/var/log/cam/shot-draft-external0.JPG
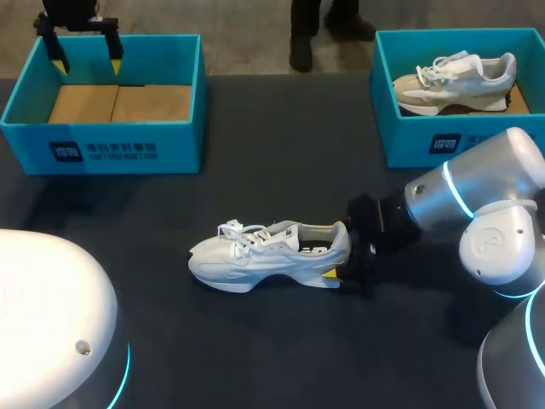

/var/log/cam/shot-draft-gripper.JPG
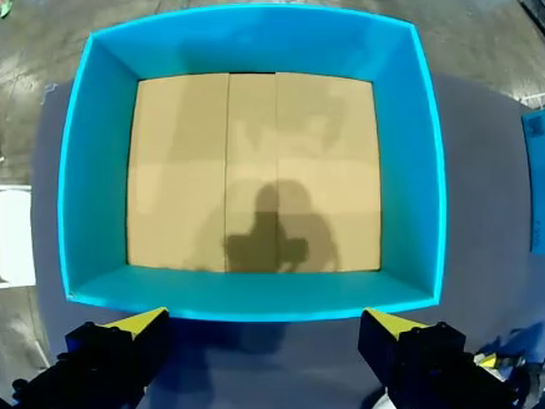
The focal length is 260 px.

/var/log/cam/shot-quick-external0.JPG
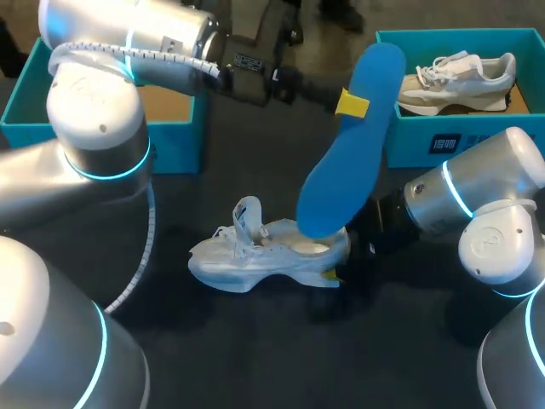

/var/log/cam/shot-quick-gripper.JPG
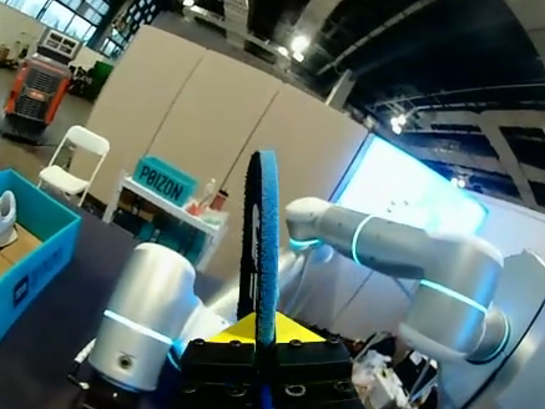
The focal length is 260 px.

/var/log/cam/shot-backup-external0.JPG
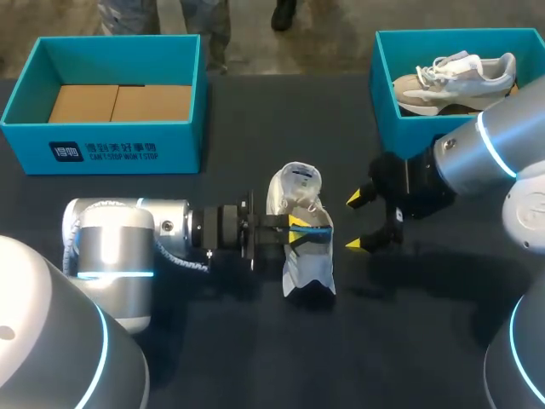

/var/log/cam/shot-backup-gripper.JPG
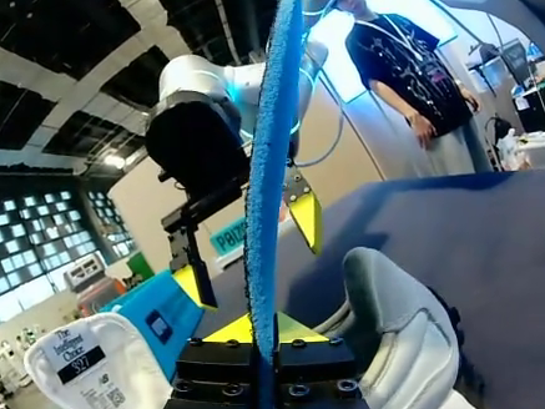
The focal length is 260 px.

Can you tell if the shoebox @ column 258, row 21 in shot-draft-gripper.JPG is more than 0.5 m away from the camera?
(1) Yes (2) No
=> 2
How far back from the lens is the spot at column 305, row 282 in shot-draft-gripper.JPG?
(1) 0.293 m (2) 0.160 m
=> 1
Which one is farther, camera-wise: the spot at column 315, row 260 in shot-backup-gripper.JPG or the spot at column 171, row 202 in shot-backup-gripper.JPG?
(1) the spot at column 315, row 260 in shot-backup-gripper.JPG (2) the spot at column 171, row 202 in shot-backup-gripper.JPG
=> 2
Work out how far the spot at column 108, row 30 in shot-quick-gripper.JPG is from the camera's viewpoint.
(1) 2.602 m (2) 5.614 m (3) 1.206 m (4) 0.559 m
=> 2
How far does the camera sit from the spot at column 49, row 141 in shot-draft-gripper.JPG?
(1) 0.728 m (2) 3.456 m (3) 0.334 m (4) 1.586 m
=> 3
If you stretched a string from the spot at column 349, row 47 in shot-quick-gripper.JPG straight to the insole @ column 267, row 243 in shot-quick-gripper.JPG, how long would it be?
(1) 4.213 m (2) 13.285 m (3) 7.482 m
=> 3
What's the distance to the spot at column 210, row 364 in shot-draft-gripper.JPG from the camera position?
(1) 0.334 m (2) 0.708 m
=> 1
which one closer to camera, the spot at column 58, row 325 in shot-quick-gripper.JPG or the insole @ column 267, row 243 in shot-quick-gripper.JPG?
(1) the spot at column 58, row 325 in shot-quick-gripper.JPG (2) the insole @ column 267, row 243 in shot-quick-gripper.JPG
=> 2
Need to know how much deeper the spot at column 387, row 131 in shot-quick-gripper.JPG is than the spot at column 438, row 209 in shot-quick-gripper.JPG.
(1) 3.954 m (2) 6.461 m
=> 2
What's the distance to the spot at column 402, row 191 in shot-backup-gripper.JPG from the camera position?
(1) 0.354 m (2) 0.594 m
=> 2
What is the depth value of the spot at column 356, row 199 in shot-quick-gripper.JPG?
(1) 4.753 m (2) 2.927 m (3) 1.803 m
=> 3
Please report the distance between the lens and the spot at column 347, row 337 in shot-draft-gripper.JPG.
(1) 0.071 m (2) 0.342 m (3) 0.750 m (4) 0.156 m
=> 2
